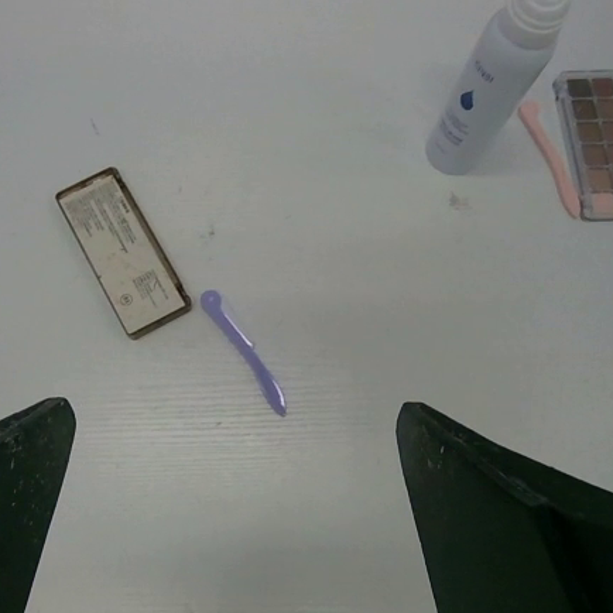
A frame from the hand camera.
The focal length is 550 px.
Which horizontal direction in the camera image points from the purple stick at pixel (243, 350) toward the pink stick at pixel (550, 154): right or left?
Right
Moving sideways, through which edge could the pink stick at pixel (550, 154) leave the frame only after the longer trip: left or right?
Left
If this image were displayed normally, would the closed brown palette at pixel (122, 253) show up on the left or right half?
Left
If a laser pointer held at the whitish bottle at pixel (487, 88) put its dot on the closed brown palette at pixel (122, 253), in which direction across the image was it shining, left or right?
Left
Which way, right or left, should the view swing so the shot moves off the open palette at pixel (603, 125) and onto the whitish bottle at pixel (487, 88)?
Left
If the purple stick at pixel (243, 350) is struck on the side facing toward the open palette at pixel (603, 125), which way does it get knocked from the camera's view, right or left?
Left
